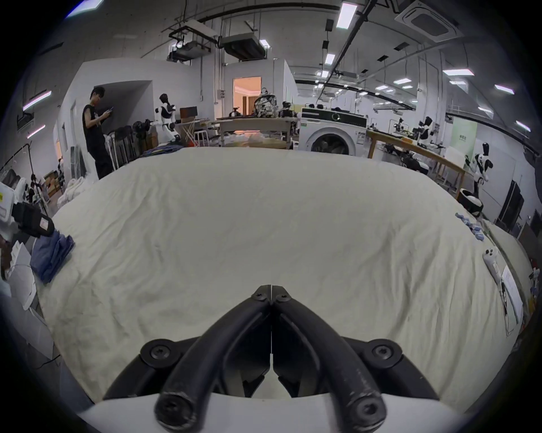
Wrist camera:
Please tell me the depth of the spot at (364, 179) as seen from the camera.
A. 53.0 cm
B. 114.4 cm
A
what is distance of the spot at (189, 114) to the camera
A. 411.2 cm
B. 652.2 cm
A
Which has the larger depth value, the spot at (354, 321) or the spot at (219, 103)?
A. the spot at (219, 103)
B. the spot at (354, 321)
A
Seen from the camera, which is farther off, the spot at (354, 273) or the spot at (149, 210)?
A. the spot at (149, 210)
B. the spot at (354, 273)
A
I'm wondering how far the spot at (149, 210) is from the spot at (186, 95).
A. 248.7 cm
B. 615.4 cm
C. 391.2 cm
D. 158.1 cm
B
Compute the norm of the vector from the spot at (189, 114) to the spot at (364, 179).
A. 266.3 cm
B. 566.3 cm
B
